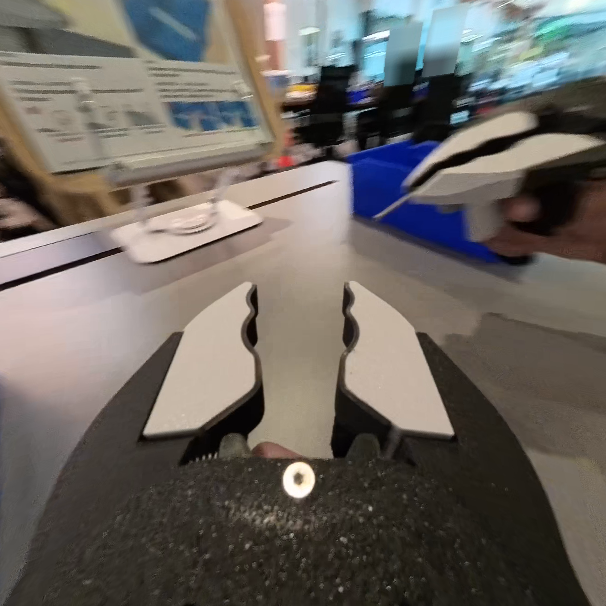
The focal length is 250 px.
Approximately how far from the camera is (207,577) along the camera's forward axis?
1.50 inches

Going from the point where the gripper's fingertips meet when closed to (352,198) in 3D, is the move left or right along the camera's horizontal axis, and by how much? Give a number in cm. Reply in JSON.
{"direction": "right", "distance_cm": 9.6}

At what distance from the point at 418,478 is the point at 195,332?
7.8 cm

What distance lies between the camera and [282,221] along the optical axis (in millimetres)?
487

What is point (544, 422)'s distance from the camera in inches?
7.76

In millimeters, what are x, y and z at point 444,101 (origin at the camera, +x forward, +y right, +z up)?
(1917, 1065, 1522)

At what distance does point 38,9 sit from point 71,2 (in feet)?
0.110

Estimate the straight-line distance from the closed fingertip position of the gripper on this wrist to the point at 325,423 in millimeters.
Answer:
119

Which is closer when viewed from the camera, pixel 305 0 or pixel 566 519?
pixel 566 519

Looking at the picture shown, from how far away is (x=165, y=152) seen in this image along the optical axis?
319mm

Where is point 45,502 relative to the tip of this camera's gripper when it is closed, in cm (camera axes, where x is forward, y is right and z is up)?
(2.0, -16.4, -13.8)

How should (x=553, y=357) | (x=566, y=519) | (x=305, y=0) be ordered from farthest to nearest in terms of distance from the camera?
(x=305, y=0) → (x=553, y=357) → (x=566, y=519)

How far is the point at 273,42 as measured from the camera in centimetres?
463.3

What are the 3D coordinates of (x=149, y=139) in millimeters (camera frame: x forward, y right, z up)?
(308, -186, 198)

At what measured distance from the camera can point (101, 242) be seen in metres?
0.431

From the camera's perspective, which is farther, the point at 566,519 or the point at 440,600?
the point at 566,519

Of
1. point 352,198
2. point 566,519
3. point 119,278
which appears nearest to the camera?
point 566,519

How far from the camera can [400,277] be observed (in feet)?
1.129

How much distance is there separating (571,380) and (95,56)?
57.4 centimetres

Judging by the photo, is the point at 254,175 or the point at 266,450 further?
the point at 254,175

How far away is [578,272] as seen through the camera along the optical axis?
0.348 meters

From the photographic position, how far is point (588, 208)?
17.3 centimetres

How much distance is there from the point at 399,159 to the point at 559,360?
482 mm

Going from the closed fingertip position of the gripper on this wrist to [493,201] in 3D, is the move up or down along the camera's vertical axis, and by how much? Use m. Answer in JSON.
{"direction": "up", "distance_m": 0.057}

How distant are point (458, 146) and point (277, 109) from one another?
0.354m

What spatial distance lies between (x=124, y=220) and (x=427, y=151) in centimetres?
62.9

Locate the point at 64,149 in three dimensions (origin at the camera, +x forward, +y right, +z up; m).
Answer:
(0.264, -0.248, 0.159)
